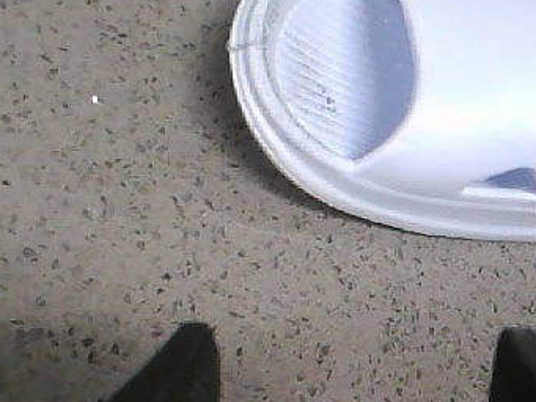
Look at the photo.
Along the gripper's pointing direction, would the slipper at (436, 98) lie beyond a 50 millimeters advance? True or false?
True.
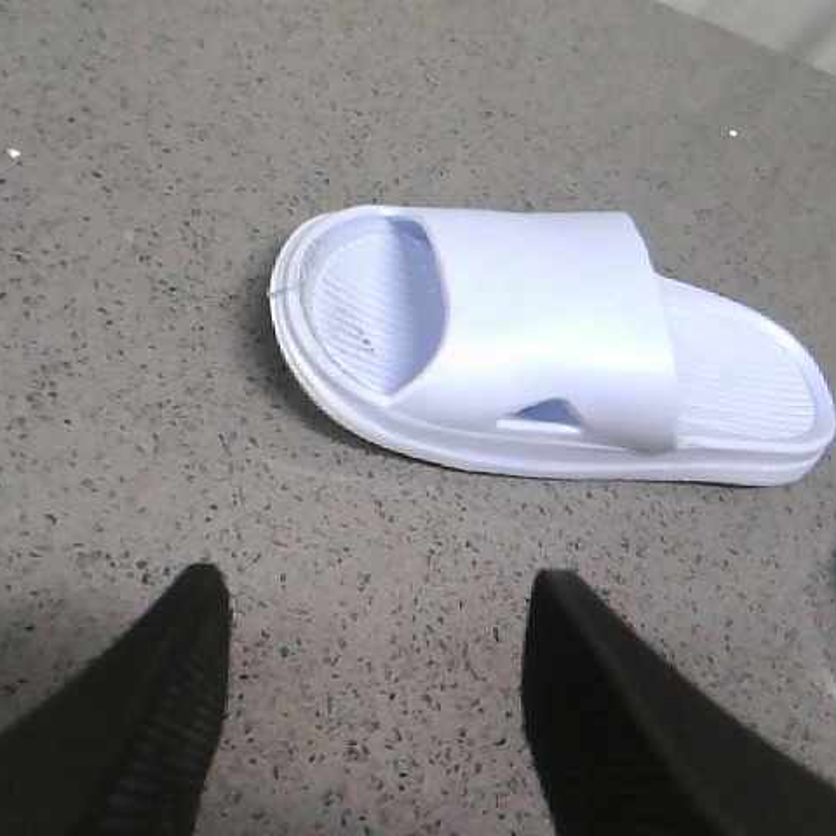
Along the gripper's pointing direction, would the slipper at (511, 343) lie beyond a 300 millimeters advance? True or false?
False.
